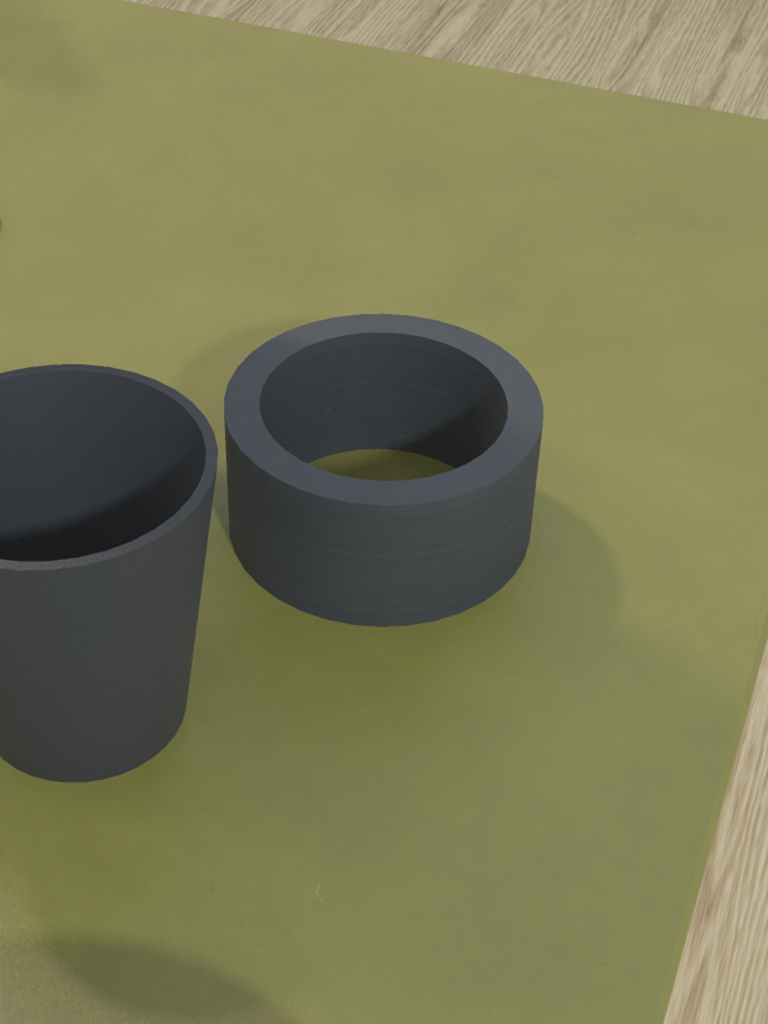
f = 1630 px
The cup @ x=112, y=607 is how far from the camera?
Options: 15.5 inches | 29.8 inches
15.5 inches
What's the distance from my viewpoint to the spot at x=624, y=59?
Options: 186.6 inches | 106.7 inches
106.7 inches
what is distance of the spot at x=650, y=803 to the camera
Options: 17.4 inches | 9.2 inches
17.4 inches
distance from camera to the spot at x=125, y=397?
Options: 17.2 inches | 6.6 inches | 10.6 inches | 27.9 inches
17.2 inches
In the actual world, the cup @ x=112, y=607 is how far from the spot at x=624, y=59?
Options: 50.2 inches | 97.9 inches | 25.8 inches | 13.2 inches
97.9 inches
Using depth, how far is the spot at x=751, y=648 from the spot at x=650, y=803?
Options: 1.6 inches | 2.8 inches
2.8 inches
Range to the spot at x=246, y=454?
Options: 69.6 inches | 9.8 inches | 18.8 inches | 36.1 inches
18.8 inches
